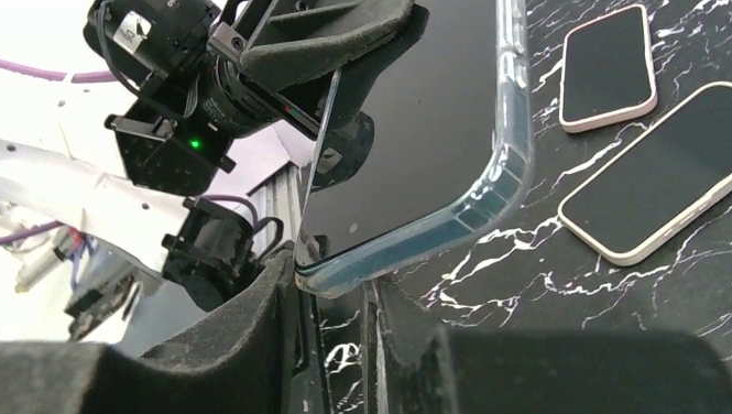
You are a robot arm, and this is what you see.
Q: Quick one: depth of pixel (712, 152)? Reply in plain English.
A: Pixel (712, 152) sits about 317 mm away.
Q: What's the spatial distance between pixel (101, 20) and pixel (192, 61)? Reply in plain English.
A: Roughly 51 mm in a straight line.
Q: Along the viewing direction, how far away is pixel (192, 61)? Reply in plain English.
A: 276 mm.
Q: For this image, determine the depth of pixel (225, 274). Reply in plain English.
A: Depth: 444 mm.
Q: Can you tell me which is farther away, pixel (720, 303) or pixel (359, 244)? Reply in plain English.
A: Pixel (720, 303), by depth.
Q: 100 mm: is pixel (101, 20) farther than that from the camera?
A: yes
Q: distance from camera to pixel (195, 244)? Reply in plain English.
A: Close to 436 mm.
